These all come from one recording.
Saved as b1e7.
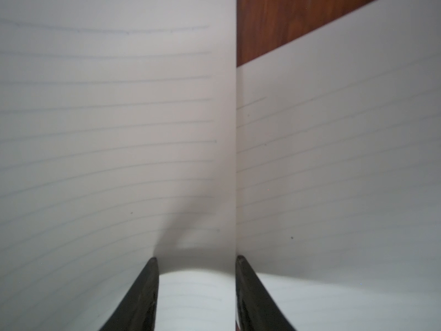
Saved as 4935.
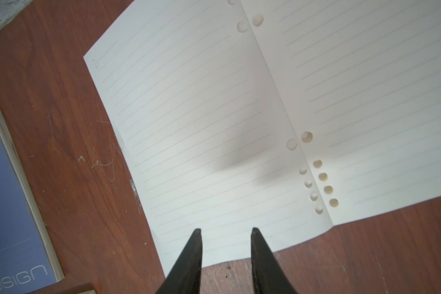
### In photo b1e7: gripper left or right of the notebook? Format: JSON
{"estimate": "right"}

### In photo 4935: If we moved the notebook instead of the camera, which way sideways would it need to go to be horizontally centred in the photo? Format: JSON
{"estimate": "left"}

